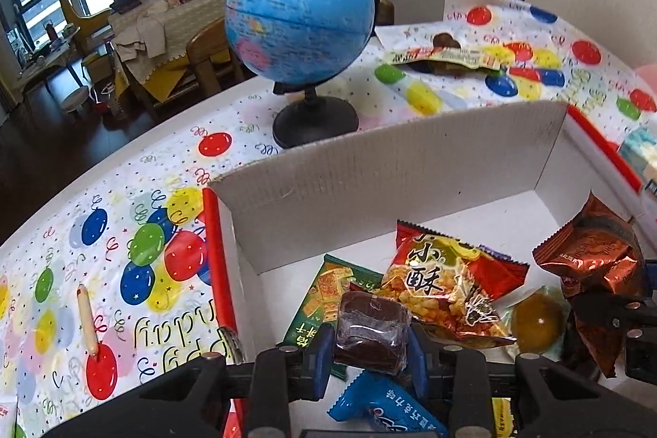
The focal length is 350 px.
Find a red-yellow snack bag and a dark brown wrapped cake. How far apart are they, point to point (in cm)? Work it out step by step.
Red-yellow snack bag: at (449, 292), depth: about 19.7 cm
Dark brown wrapped cake: at (372, 332), depth: about 14.2 cm
Offset across the image: about 4.6 cm
Depth offset = 19.7 - 14.2 = 5.5 cm
Straight-line distance = sqrt(offset across the image^2 + depth offset^2) = sqrt(4.6^2 + 5.5^2) = 7.2 cm
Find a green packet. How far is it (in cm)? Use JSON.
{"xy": [322, 297], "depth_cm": 25.4}
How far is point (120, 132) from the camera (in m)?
1.658
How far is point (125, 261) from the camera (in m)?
0.291
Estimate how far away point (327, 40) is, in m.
0.246
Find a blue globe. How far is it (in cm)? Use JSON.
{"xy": [299, 23], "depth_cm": 22.6}
